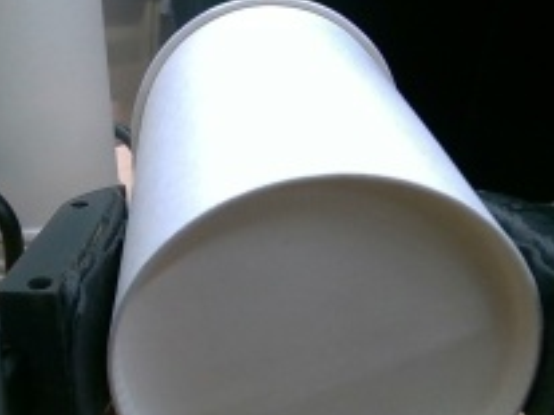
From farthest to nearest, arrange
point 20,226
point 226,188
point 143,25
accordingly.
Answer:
point 143,25
point 20,226
point 226,188

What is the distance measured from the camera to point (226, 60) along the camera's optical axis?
0.314 ft

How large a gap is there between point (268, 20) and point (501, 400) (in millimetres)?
77

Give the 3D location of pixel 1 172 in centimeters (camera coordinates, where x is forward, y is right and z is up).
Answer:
(18.7, -9.2, 1.2)

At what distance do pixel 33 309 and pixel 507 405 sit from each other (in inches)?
2.37

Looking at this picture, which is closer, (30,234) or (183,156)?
(183,156)

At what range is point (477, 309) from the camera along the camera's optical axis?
7.0 centimetres

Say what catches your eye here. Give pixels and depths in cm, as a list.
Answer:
- cup (271, 143): 6.7 cm

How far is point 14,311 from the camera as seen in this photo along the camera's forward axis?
6.7 centimetres

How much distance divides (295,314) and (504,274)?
0.079 feet

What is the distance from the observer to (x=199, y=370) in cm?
7.1

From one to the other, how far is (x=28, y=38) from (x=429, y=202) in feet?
0.51

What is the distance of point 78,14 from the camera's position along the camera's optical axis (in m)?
0.19

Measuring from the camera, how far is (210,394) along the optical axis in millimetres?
72

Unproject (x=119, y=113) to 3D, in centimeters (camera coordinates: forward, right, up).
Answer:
(190.2, -52.5, 31.0)

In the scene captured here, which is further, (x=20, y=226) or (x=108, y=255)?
(x=20, y=226)

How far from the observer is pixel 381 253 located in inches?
2.61

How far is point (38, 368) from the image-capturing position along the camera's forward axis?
0.07 m
